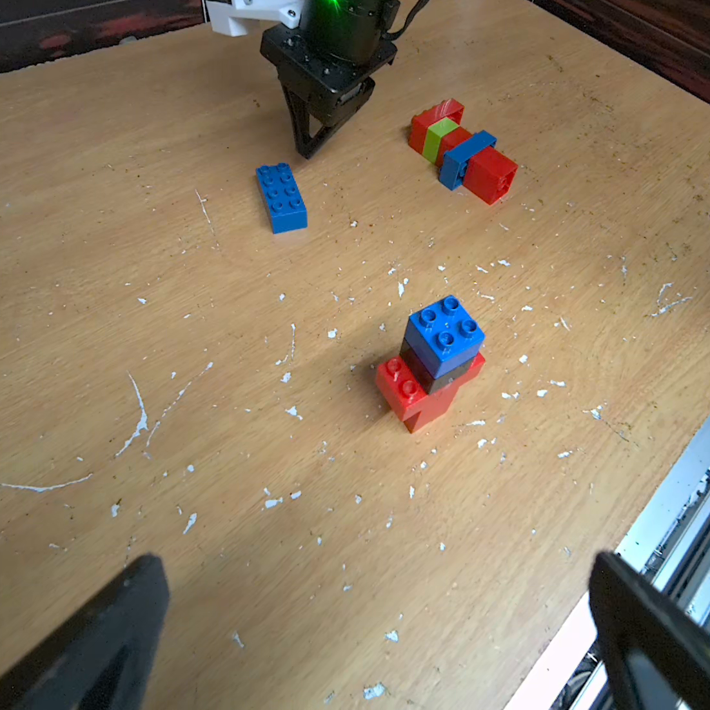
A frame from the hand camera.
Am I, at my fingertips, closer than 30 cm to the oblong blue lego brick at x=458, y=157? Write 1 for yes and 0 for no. 0
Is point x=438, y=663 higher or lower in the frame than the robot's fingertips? lower
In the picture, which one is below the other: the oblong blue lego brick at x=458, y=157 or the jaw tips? the jaw tips
